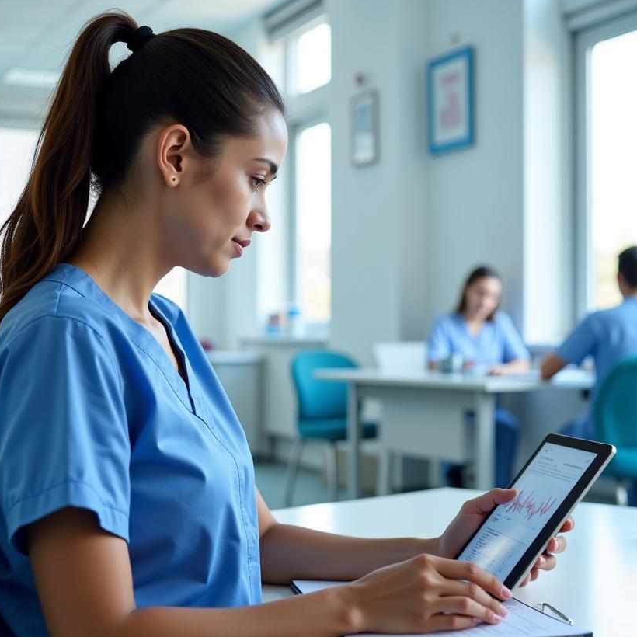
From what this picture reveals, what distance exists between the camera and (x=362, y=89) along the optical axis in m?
5.33

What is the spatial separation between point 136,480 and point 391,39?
4600mm

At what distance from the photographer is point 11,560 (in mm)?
799

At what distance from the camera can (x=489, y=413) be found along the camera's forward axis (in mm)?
3423

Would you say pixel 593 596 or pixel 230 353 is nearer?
pixel 593 596

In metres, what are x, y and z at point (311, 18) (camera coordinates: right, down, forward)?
(-0.05, -2.00, 6.06)

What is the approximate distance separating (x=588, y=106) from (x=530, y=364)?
1299mm

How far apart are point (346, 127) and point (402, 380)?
7.62ft

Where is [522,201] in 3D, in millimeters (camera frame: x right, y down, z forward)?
(981, -563, 4391)

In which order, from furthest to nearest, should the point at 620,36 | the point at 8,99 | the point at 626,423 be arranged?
the point at 8,99
the point at 620,36
the point at 626,423

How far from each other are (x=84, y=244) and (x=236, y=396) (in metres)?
5.50

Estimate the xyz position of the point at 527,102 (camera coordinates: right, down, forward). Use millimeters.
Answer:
(997, -1031, 4363)

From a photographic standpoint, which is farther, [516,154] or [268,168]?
[516,154]

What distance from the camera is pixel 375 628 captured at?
2.55 ft

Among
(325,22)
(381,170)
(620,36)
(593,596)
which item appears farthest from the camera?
(325,22)

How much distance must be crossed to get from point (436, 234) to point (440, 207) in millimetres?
161

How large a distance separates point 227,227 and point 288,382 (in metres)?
5.35

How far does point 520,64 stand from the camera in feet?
14.4

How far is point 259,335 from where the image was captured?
265 inches

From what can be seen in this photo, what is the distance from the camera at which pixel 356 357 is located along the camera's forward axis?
550 centimetres

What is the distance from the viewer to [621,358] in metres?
3.07

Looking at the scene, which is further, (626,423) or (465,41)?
(465,41)

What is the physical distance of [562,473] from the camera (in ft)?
2.96
